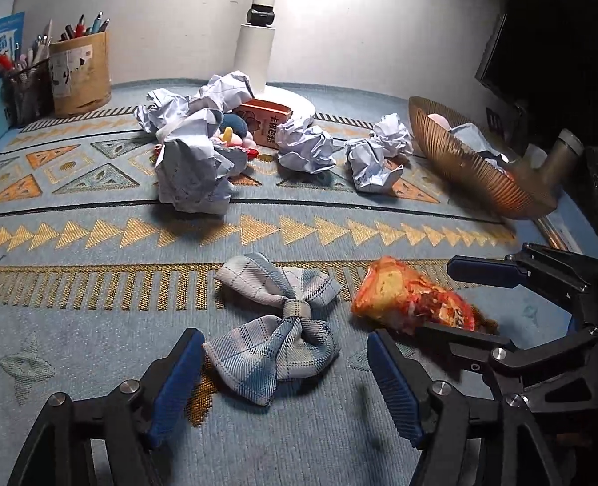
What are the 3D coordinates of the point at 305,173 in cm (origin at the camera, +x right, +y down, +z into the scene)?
(0.7, -6.3, 24.2)

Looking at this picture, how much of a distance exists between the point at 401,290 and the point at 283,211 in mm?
101

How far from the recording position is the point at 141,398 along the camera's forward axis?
0.062 m

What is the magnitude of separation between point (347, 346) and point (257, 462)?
7.6 cm

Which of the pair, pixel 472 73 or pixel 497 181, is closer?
pixel 497 181

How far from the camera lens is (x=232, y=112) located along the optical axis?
0.792ft

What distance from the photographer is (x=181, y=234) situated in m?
0.162

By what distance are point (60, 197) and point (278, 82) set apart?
0.364 meters

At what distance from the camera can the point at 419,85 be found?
0.430m

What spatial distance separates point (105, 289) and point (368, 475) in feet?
0.552

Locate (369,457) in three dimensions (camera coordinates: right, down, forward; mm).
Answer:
(36, 101, 97)

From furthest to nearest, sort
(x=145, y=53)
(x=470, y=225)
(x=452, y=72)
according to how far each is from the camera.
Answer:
(x=452, y=72) → (x=145, y=53) → (x=470, y=225)

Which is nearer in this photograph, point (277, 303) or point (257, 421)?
point (257, 421)

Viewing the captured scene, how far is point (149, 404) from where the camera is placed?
61mm

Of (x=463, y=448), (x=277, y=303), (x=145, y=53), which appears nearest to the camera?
(x=463, y=448)

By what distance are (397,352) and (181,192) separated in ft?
0.456

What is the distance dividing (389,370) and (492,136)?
507mm

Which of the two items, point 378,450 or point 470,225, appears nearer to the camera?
point 378,450

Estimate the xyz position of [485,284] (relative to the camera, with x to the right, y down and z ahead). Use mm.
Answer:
(132, 26, 158)

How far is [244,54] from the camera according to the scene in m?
0.287

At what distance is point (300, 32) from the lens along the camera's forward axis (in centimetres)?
33.6

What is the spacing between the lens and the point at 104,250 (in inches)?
5.48

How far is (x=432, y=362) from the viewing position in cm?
14.0
